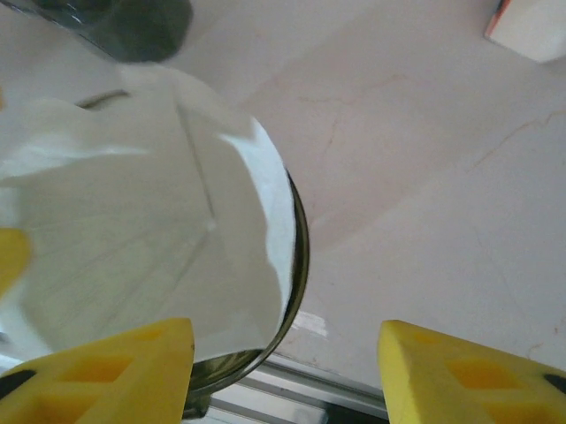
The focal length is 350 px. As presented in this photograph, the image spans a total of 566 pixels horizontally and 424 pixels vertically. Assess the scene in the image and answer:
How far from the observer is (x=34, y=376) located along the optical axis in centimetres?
6.2

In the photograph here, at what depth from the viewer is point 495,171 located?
301 millimetres

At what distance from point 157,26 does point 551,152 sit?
0.338 metres

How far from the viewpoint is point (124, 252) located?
0.128 meters

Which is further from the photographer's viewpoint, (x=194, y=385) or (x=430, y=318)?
(x=430, y=318)

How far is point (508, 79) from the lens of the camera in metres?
0.292

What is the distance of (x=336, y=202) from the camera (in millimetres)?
301

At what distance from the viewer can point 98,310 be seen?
12.4 centimetres

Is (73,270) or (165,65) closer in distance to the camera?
(73,270)

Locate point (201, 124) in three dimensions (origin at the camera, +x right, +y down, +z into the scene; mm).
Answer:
(-24, -26, 103)

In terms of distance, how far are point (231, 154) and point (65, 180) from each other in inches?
2.13

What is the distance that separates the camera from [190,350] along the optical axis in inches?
3.65

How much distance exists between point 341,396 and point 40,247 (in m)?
0.295

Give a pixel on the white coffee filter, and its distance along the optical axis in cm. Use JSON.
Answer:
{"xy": [151, 230], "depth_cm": 12.9}

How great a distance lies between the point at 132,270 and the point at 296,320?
0.211 metres

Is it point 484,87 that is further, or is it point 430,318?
point 430,318

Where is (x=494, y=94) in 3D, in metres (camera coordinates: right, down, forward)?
(0.182, -0.101, 0.293)

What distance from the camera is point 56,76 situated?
0.283m
